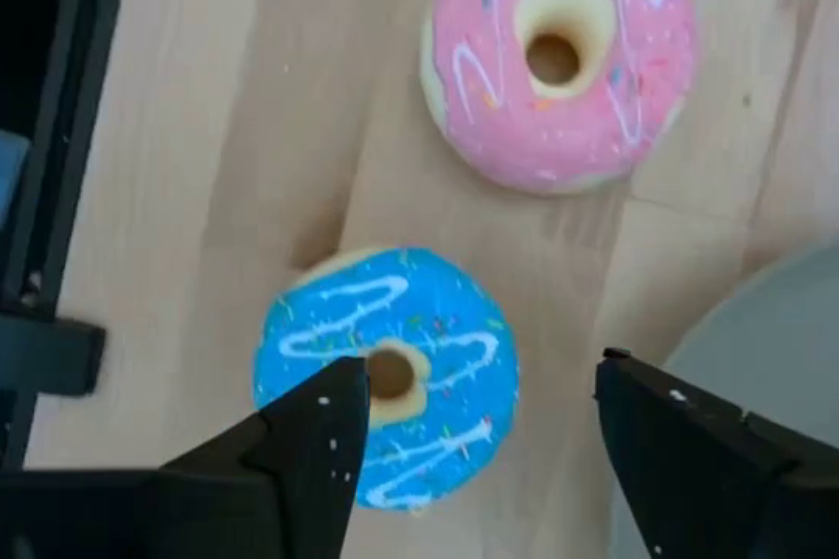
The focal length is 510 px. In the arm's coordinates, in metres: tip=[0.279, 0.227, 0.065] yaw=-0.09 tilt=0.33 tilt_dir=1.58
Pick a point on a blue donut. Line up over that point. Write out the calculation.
Blue donut: pixel (403, 295)
Spot straight below the gripper: (474, 340)
Gap right in the image: about -0.020 m
Gap up in the image: about 0.013 m
Image right, in the arm's axes = (cos(yaw), sin(yaw)) = (cos(-0.09), sin(-0.09)) = (0.996, -0.090)
Image up, in the arm's axes = (-sin(yaw), cos(yaw)) = (0.090, 0.996)
Move = gap right * image right + gap up * image up = -0.020 * (0.996, -0.090) + 0.013 * (0.090, 0.996) = (-0.019, 0.015) m
New position = tip + move = (0.279, 0.227) + (-0.019, 0.015) = (0.260, 0.242) m
Length of the move = sqrt((-0.019)^2 + 0.015^2) = 0.024 m
Already lined up (within 0.02 m)? 0.024 >= 0.02, so no
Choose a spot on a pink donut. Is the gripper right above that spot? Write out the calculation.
Pink donut: pixel (550, 138)
Spot straight below the gripper: (474, 340)
Gap right in the image: about 0.022 m
Gap up in the image: about 0.059 m
Image right, in the arm's axes = (cos(yaw), sin(yaw)) = (cos(-0.09), sin(-0.09)) = (0.996, -0.090)
Image up, in the arm's axes = (-sin(yaw), cos(yaw)) = (0.090, 0.996)
Move = gap right * image right + gap up * image up = 0.022 * (0.996, -0.090) + 0.059 * (0.090, 0.996) = (0.027, 0.057) m
New position = tip + move = (0.279, 0.227) + (0.027, 0.057) = (0.306, 0.284) m
Length of the move = sqrt(0.027^2 + 0.057^2) = 0.063 m
Lined up (within 0.02 m)? 0.063 >= 0.02, so no
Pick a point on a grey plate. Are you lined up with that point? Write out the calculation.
Grey plate: pixel (807, 350)
Spot straight below the gripper: (474, 340)
Gap right in the image: about 0.117 m
Gap up in the image: about -0.007 m
Image right, in the arm's axes = (cos(yaw), sin(yaw)) = (cos(-0.09), sin(-0.09)) = (0.996, -0.090)
Image up, in the arm's axes = (-sin(yaw), cos(yaw)) = (0.090, 0.996)
Move = gap right * image right + gap up * image up = 0.117 * (0.996, -0.090) + (-0.007) * (0.090, 0.996) = (0.116, -0.018) m
New position = tip + move = (0.279, 0.227) + (0.116, -0.018) = (0.395, 0.209) m
Length of the move = sqrt(0.116^2 + (-0.018)^2) = 0.117 m
Lined up (within 0.02 m)? 0.117 >= 0.02, so no
